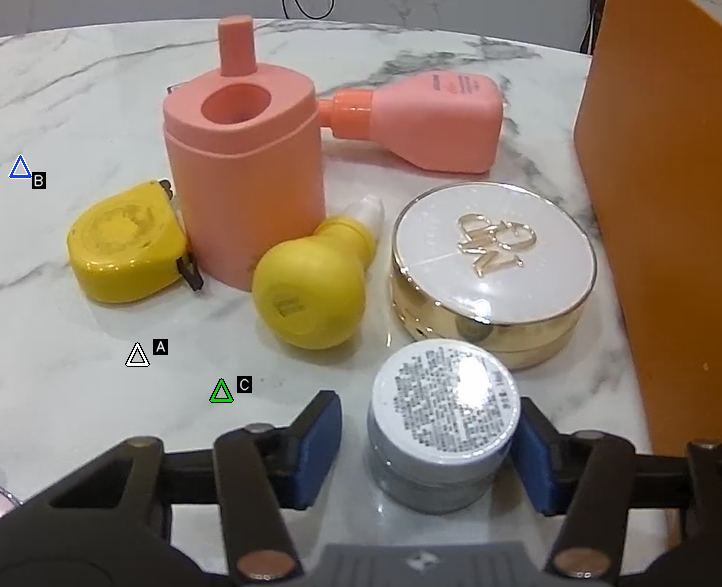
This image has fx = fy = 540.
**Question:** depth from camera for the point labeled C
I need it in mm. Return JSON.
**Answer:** {"value_mm": 168}

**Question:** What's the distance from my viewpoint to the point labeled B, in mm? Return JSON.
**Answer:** {"value_mm": 278}

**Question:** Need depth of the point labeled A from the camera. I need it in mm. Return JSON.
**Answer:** {"value_mm": 178}

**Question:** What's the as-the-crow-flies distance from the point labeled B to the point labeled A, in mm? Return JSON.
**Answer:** {"value_mm": 192}

